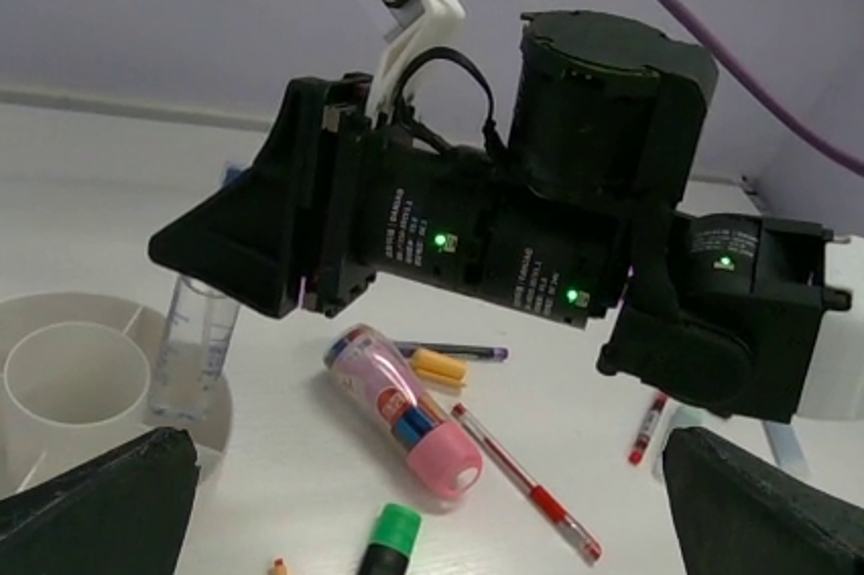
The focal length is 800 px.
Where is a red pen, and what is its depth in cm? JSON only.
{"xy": [537, 494], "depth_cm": 56.0}
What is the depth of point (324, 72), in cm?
74.8
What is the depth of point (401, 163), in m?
0.310
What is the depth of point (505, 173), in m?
0.298
